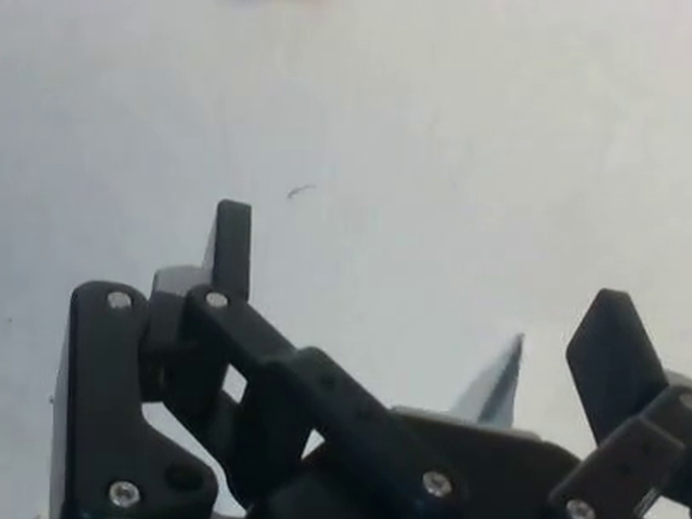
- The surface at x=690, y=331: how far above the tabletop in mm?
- ~0 millimeters.
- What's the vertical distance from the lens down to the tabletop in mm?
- ~493 millimeters.
